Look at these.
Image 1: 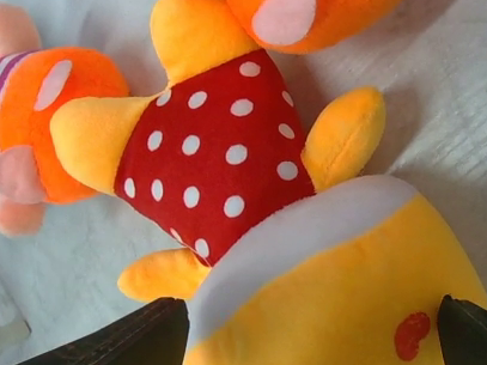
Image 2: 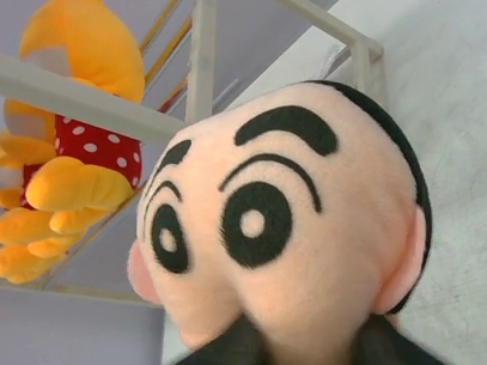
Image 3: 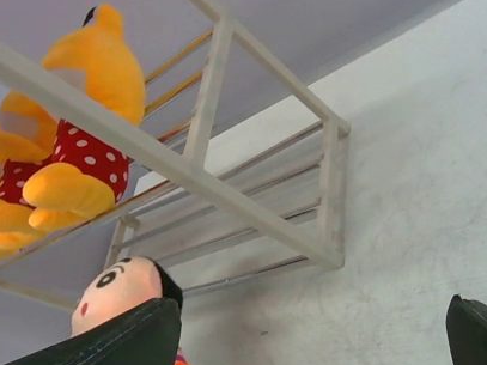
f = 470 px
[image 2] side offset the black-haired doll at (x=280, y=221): Left by 5 millimeters.
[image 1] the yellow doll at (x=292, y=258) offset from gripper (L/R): Left by 3 millimeters.
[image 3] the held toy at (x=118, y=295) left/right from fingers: Left by 174 millimeters.
